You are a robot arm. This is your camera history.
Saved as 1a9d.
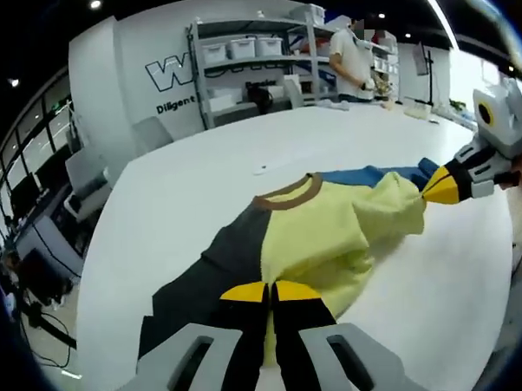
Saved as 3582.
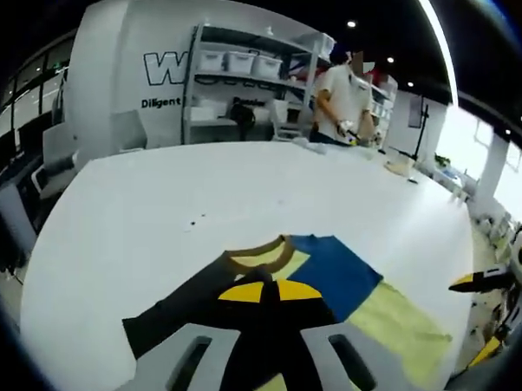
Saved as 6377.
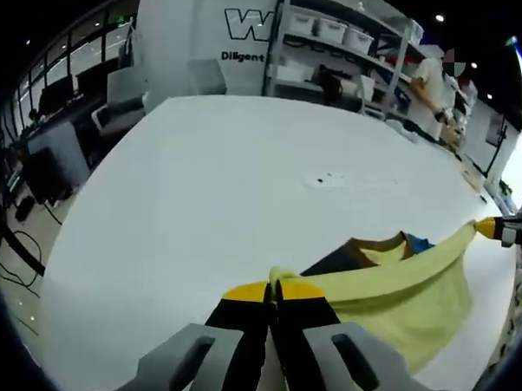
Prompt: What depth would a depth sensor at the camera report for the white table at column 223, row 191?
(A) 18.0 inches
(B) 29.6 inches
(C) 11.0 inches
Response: C

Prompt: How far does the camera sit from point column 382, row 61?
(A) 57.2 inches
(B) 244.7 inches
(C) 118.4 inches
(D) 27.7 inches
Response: A

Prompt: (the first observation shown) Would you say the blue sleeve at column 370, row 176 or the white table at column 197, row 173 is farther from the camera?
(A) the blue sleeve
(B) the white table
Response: B

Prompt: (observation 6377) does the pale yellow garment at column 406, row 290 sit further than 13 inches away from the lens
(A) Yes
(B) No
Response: B

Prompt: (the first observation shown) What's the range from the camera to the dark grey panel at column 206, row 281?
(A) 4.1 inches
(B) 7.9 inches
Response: B

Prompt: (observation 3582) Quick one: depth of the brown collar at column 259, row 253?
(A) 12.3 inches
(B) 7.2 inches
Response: A

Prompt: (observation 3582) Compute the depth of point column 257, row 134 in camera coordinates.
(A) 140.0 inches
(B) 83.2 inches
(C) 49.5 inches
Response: B

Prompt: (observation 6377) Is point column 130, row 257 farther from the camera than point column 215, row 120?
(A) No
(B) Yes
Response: A

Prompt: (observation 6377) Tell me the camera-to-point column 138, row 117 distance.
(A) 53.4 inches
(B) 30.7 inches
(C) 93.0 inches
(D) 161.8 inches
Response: A

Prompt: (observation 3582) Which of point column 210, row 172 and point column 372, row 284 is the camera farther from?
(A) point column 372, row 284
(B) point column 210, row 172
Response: B

